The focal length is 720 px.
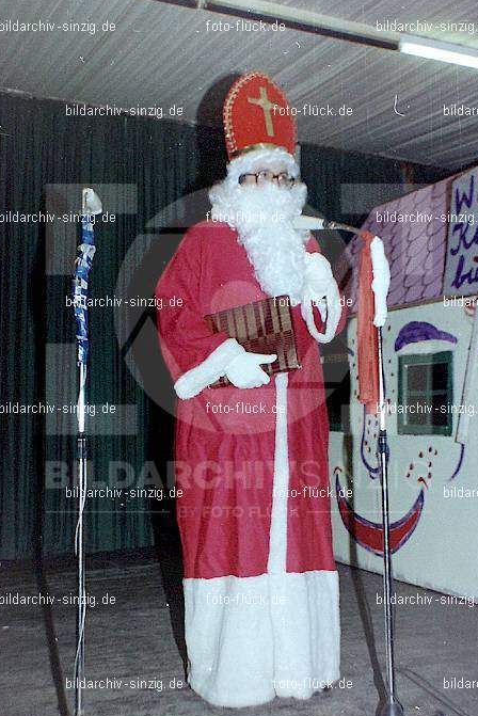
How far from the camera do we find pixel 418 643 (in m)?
2.93

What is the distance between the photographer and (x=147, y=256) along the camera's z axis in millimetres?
5445

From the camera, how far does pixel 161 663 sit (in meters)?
2.76

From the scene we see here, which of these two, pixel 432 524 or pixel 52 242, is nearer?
pixel 432 524

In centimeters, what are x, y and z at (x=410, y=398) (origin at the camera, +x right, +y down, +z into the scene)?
(92, 22, 388)

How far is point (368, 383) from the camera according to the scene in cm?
212

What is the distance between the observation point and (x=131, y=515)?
528 cm

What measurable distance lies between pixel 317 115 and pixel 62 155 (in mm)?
2040

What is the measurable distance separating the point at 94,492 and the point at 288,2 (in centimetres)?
349

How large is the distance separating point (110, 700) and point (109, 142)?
161 inches

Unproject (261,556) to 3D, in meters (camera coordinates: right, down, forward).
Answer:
(0.07, 0.63, 2.28)

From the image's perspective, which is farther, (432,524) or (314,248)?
(432,524)

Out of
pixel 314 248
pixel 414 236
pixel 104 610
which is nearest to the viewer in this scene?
pixel 314 248

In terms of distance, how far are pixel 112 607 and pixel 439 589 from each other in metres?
1.62

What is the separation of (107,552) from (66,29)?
349 centimetres

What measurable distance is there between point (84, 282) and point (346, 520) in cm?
286

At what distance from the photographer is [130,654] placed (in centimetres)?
287

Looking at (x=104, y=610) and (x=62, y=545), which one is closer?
(x=104, y=610)

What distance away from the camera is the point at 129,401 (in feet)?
17.6

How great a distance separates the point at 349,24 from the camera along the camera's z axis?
176 inches

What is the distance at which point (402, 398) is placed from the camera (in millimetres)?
3927

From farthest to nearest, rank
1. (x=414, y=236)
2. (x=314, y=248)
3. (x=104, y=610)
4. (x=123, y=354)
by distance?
(x=123, y=354) > (x=414, y=236) > (x=104, y=610) > (x=314, y=248)

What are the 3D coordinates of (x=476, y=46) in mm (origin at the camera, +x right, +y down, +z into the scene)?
(1560, -2047, 4735)
